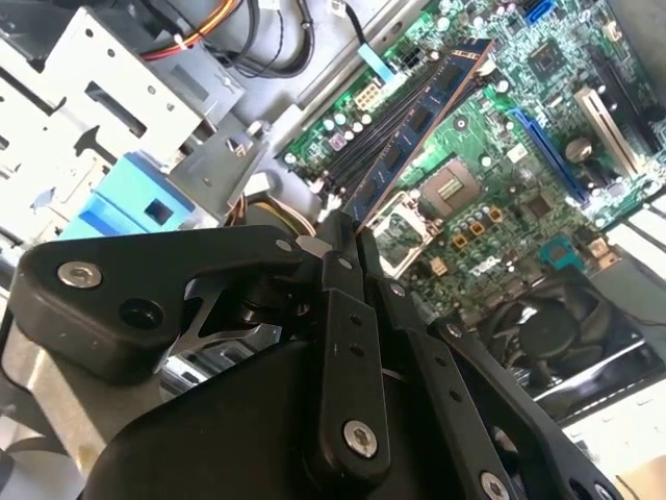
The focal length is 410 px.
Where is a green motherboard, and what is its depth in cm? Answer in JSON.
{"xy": [546, 153], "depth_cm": 32.4}
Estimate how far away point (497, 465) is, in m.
0.069
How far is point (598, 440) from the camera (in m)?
0.263
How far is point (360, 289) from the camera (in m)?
0.110
